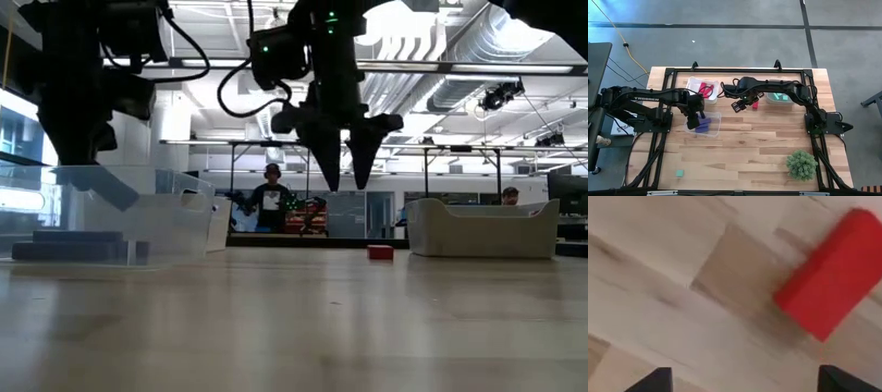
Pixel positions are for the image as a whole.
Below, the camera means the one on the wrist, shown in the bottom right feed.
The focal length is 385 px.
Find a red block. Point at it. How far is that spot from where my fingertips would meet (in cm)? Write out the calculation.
Where the fingertips would meet: pixel (751, 382), depth ≈ 10.9 cm
Red block: pixel (837, 272), depth ≈ 18.1 cm
Ahead = object depth - fingertip depth = 18.1 - 10.9 = 7.2 cm
Right of the fingertips ≈ 4.8 cm
Down from the fingertips ≈ -3.9 cm
Distance = sqrt(ahead^2 + right^2 + down^2) = sqrt(7.2^2 + 4.8^2 + (-3.9)^2) = 9.5 cm
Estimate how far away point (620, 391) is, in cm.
20.3
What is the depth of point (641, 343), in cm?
19.6
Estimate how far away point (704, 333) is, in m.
0.199
